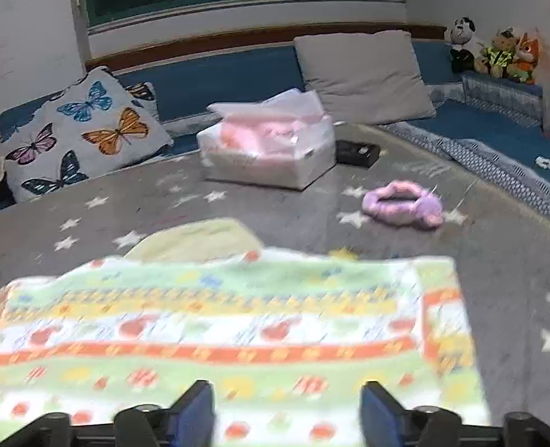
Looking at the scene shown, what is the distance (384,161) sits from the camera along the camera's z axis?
45.6 cm

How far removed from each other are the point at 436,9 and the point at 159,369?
276.2 centimetres

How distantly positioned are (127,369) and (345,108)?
1749 mm

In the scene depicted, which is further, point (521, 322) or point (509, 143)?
point (509, 143)

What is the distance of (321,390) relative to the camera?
0.555 ft

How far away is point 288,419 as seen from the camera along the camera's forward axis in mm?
155

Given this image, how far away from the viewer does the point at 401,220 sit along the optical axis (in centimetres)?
33.0

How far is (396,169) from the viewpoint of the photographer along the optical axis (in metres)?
0.43

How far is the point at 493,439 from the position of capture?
7.7 centimetres

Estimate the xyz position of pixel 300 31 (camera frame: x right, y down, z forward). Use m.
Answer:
(0.130, -1.065, 2.124)

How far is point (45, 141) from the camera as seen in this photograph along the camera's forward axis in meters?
1.34

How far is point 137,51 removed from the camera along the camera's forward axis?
1880 millimetres

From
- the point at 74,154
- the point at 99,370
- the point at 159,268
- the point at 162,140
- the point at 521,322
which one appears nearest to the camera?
the point at 99,370

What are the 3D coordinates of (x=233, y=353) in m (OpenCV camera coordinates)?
(-0.020, 0.062, 0.193)

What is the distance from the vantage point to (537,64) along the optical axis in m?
1.66

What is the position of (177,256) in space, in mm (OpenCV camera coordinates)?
(-65, 21, 274)

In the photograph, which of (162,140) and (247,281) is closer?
(247,281)

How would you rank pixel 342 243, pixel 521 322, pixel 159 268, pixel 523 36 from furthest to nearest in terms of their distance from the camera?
pixel 523 36 > pixel 342 243 > pixel 159 268 > pixel 521 322

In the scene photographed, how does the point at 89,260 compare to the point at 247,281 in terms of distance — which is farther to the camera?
the point at 89,260

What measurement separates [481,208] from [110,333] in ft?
1.03

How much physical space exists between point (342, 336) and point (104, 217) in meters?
0.30

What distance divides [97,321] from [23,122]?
1569mm

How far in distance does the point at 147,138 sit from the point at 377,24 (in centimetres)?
172.2
